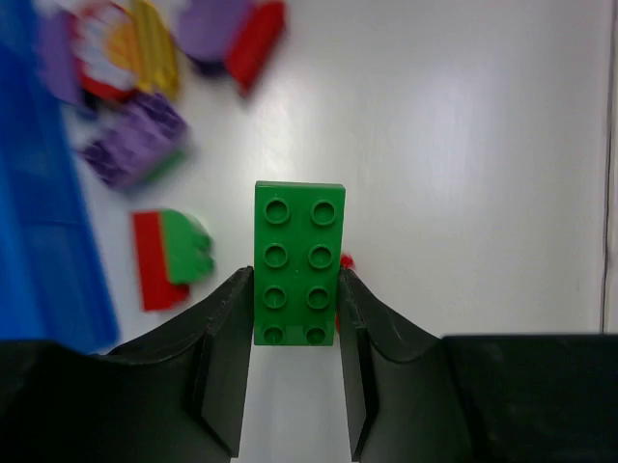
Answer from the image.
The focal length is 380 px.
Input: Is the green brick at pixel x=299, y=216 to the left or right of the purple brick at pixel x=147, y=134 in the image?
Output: right
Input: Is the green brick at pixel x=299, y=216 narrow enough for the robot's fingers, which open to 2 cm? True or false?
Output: false
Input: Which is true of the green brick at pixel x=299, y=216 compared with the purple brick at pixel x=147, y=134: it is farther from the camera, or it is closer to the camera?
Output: closer
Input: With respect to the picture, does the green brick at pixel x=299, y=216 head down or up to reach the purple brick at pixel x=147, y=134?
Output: up
